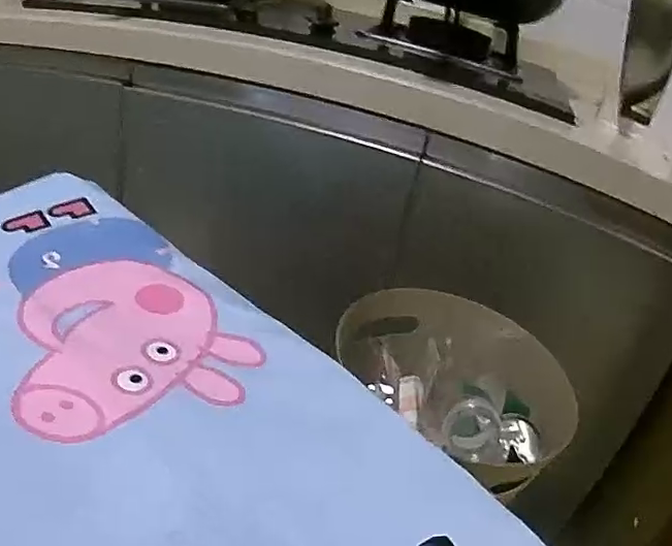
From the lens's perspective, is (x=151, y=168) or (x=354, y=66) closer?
(x=354, y=66)

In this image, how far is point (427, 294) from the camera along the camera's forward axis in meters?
0.598

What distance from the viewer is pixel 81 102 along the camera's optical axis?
2.554ft

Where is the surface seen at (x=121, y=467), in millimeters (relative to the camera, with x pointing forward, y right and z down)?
(312, -112, 103)

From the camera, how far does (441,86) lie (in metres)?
0.677

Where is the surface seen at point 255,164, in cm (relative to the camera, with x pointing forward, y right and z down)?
(75.2, -9.2, -13.0)

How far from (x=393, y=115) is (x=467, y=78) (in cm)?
12.7

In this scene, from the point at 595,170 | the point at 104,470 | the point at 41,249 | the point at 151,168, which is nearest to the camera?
the point at 104,470

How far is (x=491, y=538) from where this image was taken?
0.340 m

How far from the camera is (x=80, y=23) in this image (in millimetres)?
723

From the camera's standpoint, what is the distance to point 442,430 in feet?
1.397

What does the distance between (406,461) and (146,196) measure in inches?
22.58

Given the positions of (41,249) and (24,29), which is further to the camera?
(24,29)

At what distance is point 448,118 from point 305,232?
228 mm

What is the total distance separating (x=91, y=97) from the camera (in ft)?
2.533

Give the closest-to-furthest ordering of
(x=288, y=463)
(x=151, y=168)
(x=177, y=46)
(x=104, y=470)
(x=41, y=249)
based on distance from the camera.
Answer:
1. (x=104, y=470)
2. (x=288, y=463)
3. (x=41, y=249)
4. (x=177, y=46)
5. (x=151, y=168)

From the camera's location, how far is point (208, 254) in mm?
822

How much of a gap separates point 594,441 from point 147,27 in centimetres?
75.8

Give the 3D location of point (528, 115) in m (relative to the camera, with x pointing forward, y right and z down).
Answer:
(0.665, 0.218, -0.174)

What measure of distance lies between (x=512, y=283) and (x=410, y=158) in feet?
0.592

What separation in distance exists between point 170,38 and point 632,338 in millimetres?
640

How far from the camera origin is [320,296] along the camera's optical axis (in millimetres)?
799

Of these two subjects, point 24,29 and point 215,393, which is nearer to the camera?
point 215,393
